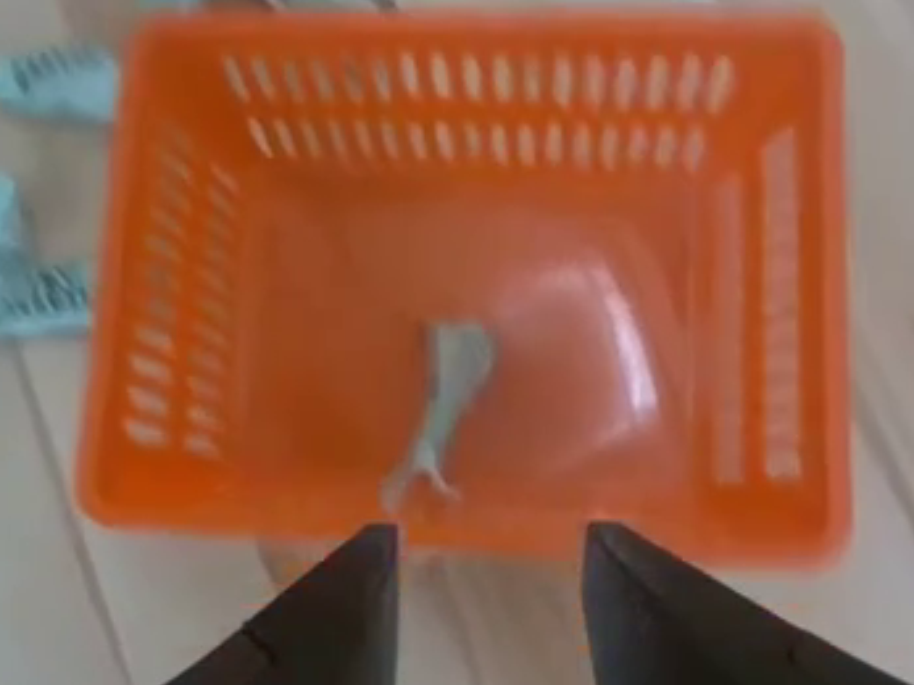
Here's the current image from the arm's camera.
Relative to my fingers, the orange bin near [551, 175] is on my right.
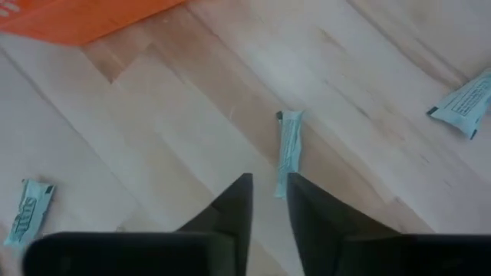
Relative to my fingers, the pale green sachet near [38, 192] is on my left.
